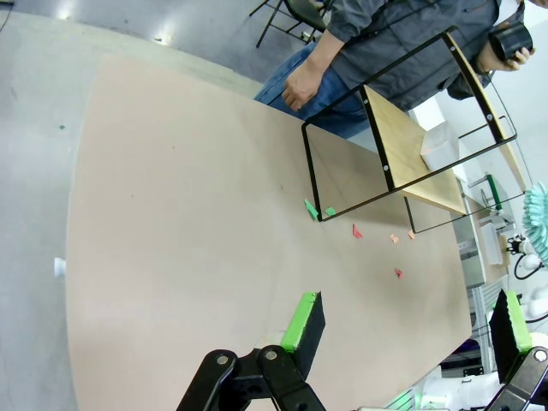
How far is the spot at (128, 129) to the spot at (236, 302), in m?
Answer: Around 0.287 m
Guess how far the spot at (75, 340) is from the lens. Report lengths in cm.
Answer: Around 24.2 cm
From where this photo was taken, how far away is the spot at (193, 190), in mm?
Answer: Around 438 mm
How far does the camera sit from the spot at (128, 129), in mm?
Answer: Around 375 mm
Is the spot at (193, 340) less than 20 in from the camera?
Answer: Yep
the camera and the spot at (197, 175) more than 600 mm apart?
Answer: Nope
